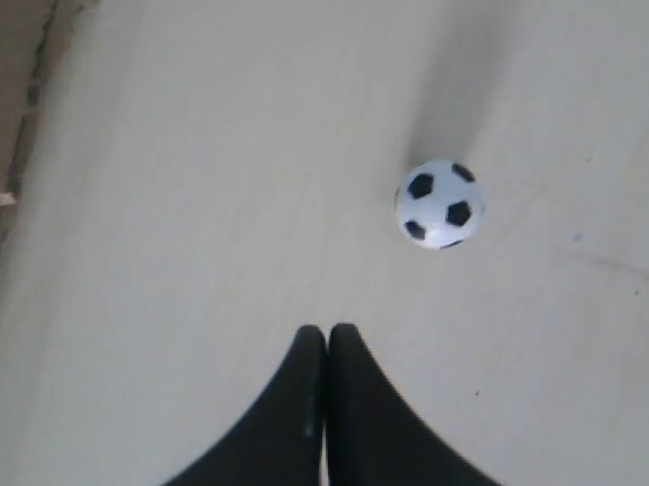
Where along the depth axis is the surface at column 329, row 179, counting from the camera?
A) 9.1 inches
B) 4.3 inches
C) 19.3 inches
A
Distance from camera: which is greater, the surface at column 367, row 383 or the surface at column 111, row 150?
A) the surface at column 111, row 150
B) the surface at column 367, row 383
A
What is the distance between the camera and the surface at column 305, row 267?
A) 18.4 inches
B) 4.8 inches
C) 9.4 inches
C
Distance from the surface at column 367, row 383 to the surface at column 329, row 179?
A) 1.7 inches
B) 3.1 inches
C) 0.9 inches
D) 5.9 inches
D
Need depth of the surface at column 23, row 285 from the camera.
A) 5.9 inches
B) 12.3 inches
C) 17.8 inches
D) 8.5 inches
D
